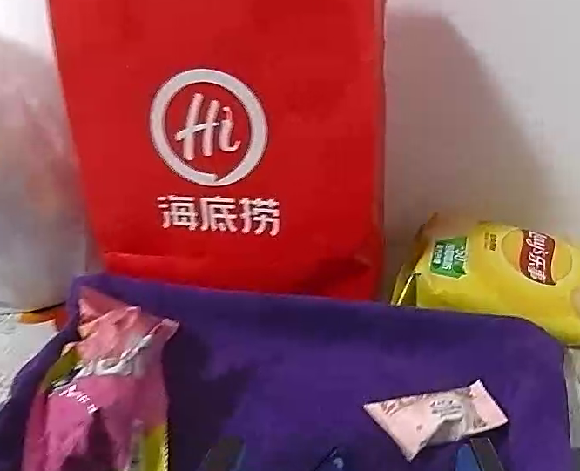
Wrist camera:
Could you estimate how far the surface at 534,127 is from the camera? A rough figure will do.
Answer: 42 centimeters
Depth to the small pink sachet, please. A rough figure will do.
Answer: 29 centimeters
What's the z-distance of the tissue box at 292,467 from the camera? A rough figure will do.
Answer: No tissue box visible
Is the surface at 227,233 or is the pink-magenta packet at 92,402 the farther one from the camera?
Answer: The surface at 227,233
